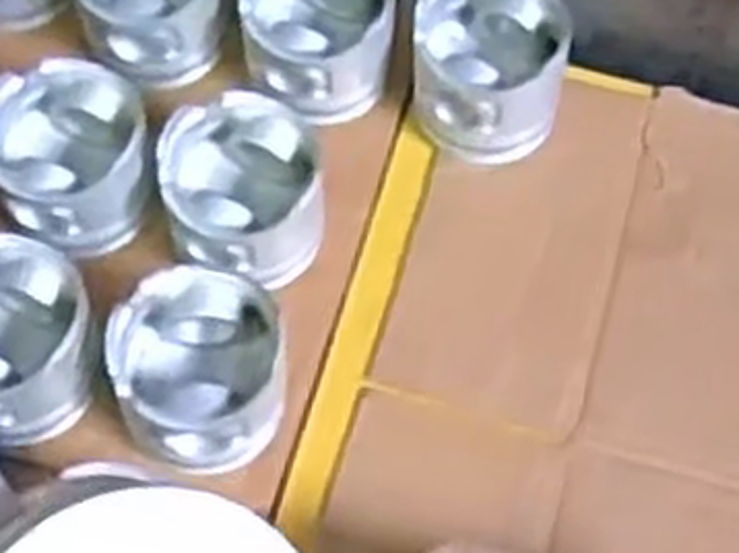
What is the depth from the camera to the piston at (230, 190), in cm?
85.4
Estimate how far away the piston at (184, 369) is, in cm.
80.3
